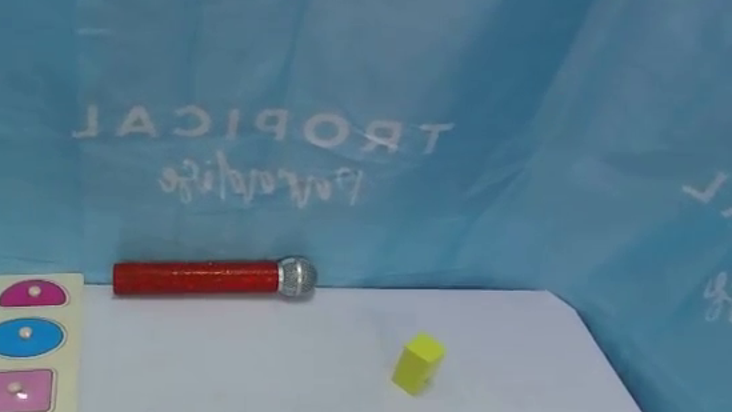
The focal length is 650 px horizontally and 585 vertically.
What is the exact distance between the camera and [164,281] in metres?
0.69

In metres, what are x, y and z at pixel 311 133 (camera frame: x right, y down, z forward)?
(-0.055, -0.079, 0.663)

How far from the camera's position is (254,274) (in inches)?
28.66

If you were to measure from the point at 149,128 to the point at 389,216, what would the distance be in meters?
0.28

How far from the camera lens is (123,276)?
66.9 cm

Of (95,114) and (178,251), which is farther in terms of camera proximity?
(178,251)

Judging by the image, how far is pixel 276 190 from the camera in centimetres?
69.9

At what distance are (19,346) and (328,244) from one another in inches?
14.30

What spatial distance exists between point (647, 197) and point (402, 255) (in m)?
0.25

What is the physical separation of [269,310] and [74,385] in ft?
0.78

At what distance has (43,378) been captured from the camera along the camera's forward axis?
558 mm

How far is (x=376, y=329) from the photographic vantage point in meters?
0.74

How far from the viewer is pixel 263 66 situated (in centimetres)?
61.4

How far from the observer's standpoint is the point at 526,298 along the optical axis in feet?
2.82

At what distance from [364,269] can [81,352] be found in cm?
35.1

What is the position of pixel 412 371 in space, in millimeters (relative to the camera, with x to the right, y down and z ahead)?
(47, 183, 649)

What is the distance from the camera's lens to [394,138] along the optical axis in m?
0.68

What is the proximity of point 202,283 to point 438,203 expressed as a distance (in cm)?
27.9

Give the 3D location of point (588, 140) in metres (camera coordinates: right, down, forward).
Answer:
(0.215, -0.069, 0.730)
